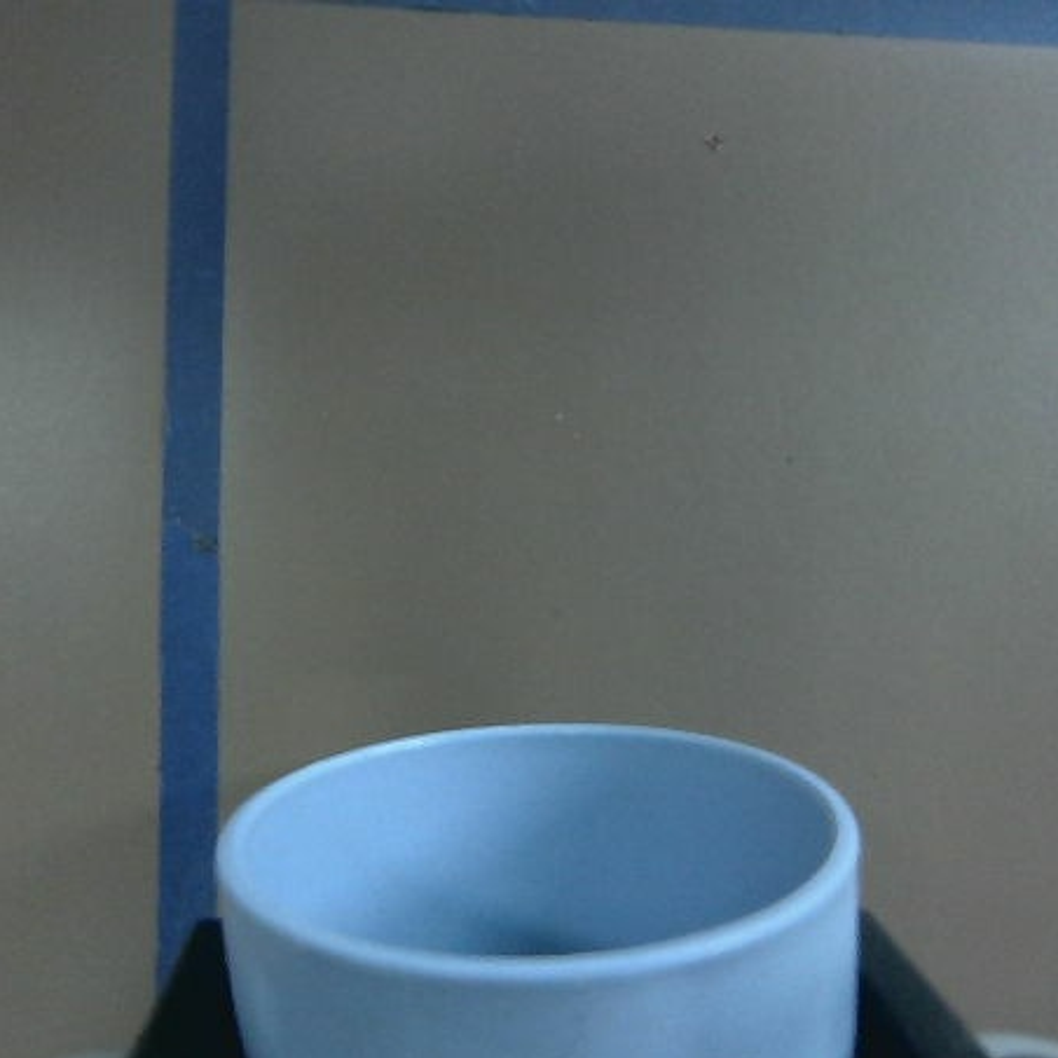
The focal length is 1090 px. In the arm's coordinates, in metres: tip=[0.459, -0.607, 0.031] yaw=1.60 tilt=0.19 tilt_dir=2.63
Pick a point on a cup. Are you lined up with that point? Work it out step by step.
Cup: pixel (502, 923)
Spot straight below the gripper: (528, 956)
Offset right in the picture: about -0.003 m
Offset up in the picture: about 0.002 m
Picture right, in the arm's axes = (cos(yaw), sin(yaw)) = (cos(1.60), sin(1.60)) = (-0.029, 1.000)
Picture up, in the arm's axes = (-sin(yaw), cos(yaw)) = (-1.000, -0.029)
Move = offset right * picture right + offset up * picture up = -0.003 * (-0.029, 1.000) + 0.002 * (-1.000, -0.029) = (-0.002, -0.003) m
New position = tip + move = (0.459, -0.607) + (-0.002, -0.003) = (0.457, -0.610) m
Distance to move = sqrt((-0.002)^2 + (-0.003)^2) = 0.004 m
Lined up (within 0.02 m)? 0.004 < 0.02, so yes
